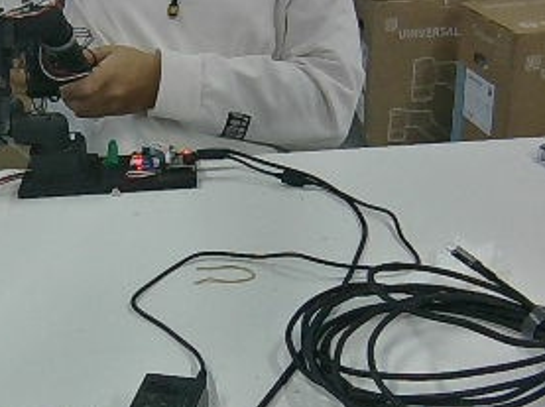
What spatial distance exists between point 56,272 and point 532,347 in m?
0.416

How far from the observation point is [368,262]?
0.834m

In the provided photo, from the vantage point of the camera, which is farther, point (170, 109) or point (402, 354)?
point (170, 109)

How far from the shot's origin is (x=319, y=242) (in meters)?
0.873

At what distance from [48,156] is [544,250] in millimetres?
515

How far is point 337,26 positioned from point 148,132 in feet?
1.004

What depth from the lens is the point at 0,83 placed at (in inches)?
39.20

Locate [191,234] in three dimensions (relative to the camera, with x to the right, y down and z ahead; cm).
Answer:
(-7.9, 3.1, 89.2)

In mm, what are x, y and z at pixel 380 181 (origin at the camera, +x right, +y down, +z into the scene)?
(113, -22, 992)

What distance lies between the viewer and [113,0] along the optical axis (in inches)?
50.30

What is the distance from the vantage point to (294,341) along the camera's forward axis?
716 mm

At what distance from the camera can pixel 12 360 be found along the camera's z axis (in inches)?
27.51

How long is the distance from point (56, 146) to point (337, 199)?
309 mm

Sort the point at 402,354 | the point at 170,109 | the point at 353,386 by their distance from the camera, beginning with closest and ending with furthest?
the point at 353,386
the point at 402,354
the point at 170,109

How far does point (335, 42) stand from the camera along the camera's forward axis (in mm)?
1301

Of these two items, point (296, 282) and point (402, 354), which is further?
point (296, 282)

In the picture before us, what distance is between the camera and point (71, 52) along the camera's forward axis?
1.089 m

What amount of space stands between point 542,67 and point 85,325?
6.498 ft

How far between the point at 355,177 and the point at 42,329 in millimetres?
406

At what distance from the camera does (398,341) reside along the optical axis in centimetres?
71.2

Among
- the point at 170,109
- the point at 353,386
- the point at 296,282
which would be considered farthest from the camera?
the point at 170,109

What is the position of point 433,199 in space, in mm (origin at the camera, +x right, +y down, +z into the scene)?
(161, -3, 952)
